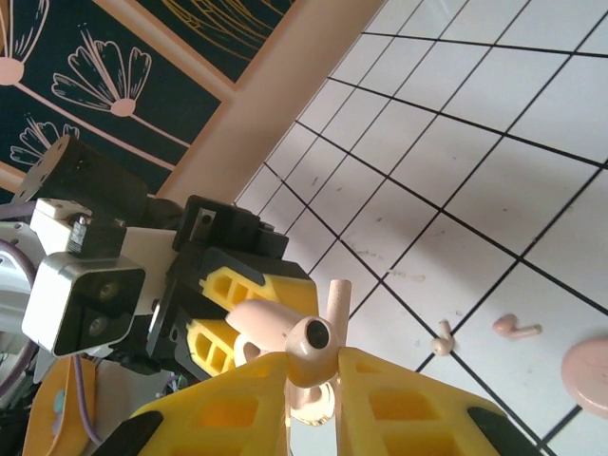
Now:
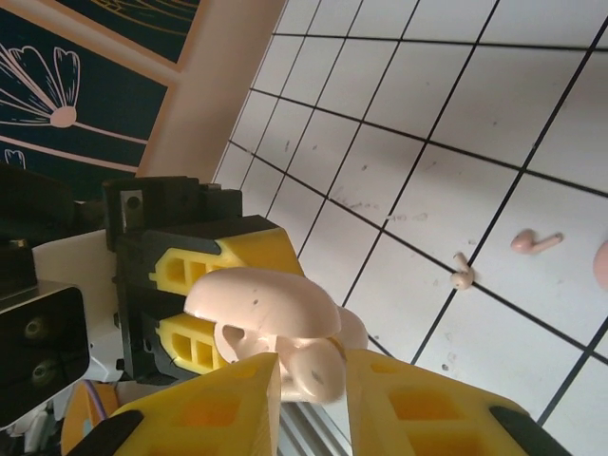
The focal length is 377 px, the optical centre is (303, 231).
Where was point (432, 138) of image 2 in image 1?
[446, 208]
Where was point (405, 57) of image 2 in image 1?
[439, 129]
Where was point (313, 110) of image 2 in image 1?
[346, 155]
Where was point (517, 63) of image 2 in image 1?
[536, 160]
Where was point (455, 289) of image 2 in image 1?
[433, 353]
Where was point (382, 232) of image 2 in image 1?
[380, 283]
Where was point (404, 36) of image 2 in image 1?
[443, 110]
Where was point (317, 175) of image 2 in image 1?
[335, 215]
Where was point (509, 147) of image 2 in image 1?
[512, 235]
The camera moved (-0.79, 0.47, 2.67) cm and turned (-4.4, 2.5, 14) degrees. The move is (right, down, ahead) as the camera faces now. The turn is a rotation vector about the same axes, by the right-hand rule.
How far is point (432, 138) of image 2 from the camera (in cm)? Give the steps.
In image 1: (446, 208)
Lens distortion: small
Corrected for the turn = (446, 208) rotated by (4.4, -2.5, -14) degrees = (416, 148)
Disparity in x = 416 − 432 = -16 px
Pixels from centre = 416 − 303 = 113 px
Depth = (focal length × move right − pixels from centre × move ahead) / disparity = (377 × (-0.79) − 113 × 2.67) / (-16) = (-297.83 − 301.71) / (-16) = -599.54 / (-16) = 37.5 cm
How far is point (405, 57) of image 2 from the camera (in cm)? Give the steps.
In image 1: (439, 129)
Lens distortion: small
Corrected for the turn = (439, 129) rotated by (4.4, -2.5, -14) degrees = (392, 70)
Disparity in x = 392 − 405 = -13 px
Pixels from centre = 392 − 303 = 89 px
Depth = (focal length × move right − pixels from centre × move ahead) / disparity = (377 × (-0.79) − 89 × 2.67) / (-13) = (-297.83 − 237.63) / (-13) = -535.46 / (-13) = 41.2 cm
